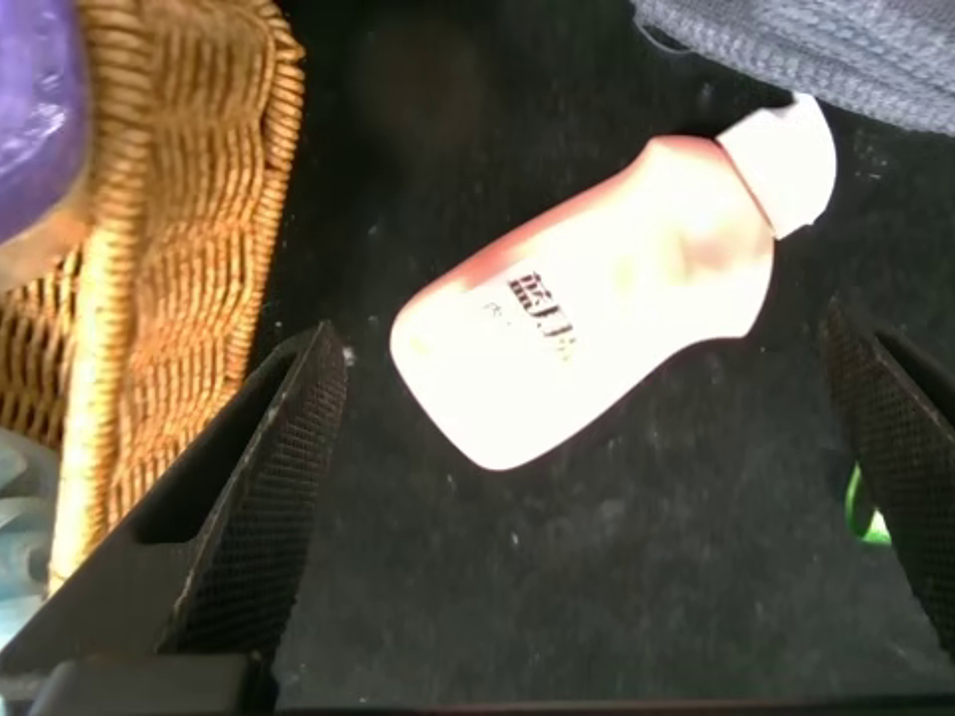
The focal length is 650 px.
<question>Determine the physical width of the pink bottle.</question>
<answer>approximately 0.045 m</answer>
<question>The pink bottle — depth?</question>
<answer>approximately 0.150 m</answer>
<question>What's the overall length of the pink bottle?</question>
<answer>approximately 0.113 m</answer>
